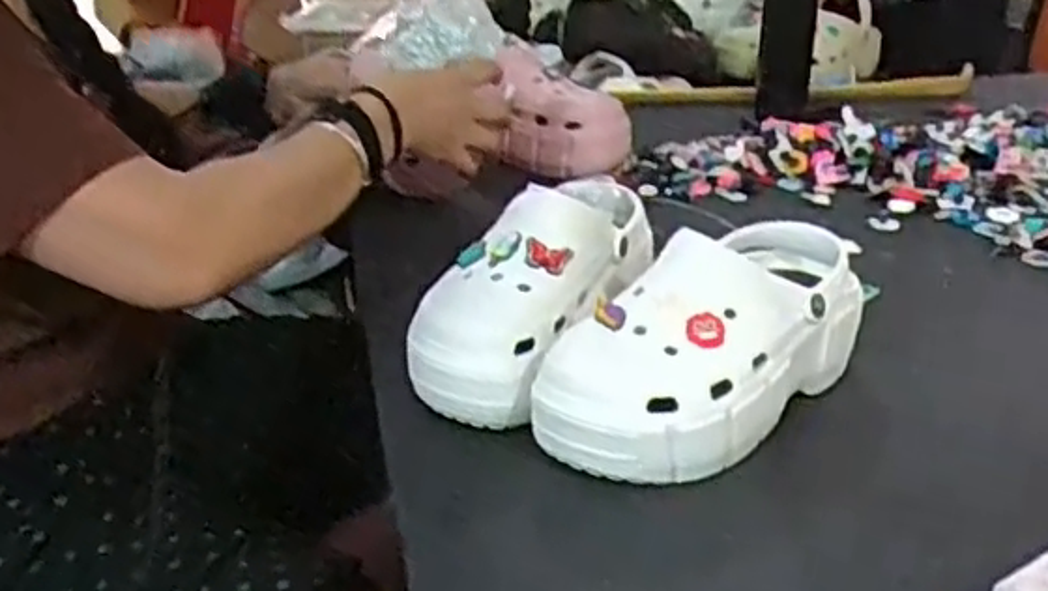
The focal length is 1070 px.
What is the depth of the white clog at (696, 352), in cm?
67.5
